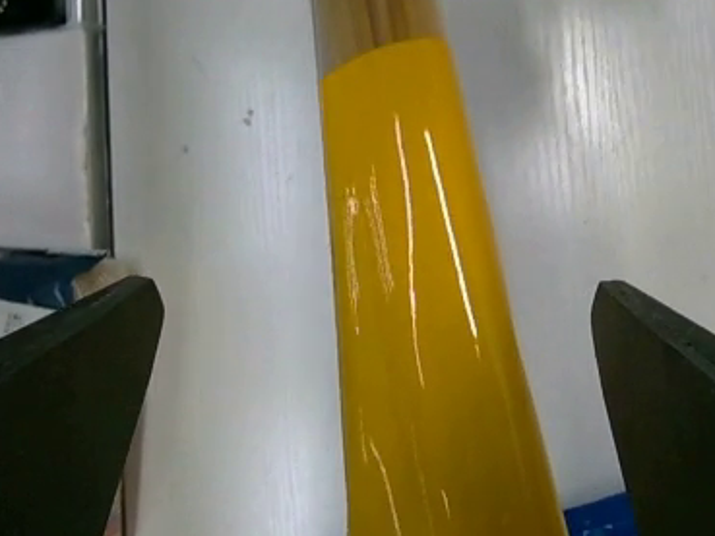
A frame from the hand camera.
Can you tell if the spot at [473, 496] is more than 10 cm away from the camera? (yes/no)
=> yes
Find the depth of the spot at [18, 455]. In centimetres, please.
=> 10.2 cm
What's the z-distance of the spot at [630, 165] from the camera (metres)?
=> 0.359 m
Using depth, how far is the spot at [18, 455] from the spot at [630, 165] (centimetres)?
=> 32.0 cm
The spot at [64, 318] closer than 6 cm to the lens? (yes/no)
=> no
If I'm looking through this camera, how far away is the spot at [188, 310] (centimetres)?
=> 42.4 cm
